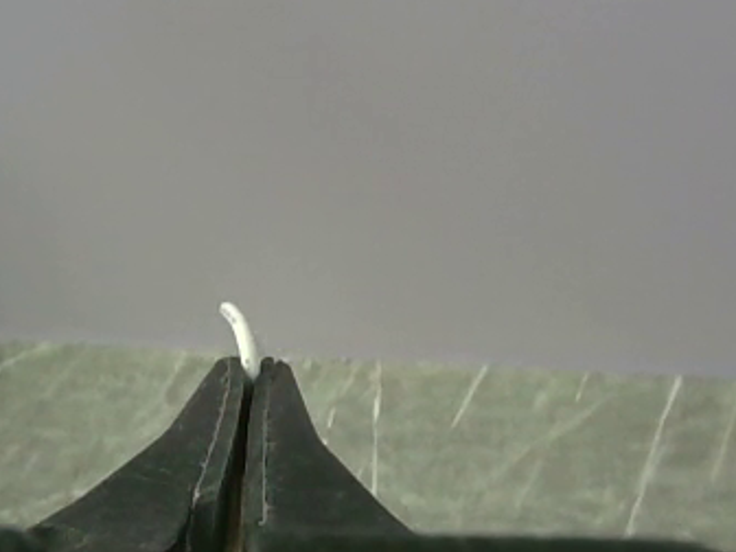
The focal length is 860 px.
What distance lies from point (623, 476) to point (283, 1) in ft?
1.373

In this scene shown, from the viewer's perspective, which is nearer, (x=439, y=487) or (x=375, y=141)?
(x=375, y=141)

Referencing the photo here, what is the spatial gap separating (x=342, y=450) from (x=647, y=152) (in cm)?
33.7

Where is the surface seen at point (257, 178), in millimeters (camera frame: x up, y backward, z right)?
(72, -628, -82)

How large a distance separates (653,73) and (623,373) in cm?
28.9

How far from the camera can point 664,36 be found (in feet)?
1.584

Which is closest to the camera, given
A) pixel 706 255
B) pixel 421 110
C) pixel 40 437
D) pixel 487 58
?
pixel 487 58

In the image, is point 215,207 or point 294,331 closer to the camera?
point 215,207

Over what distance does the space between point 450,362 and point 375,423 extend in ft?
0.279

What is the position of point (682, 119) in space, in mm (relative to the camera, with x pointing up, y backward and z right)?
(92, -522, 183)

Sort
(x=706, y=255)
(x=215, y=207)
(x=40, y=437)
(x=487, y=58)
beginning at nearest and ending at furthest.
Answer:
1. (x=487, y=58)
2. (x=706, y=255)
3. (x=215, y=207)
4. (x=40, y=437)

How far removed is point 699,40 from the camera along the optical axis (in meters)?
0.481

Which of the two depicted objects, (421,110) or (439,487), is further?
(439,487)

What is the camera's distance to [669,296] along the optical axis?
0.641m

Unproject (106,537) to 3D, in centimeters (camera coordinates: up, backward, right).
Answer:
(-2.3, -7.3, -2.3)

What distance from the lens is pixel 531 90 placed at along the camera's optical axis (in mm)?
526

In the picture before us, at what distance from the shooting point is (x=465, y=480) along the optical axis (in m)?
0.676

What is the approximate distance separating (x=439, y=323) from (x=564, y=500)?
0.167 m

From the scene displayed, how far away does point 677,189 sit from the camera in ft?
1.847

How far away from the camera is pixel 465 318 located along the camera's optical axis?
27.79 inches

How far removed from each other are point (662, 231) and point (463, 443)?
9.00 inches

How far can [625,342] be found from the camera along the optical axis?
68.8cm

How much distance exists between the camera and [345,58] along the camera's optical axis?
533mm
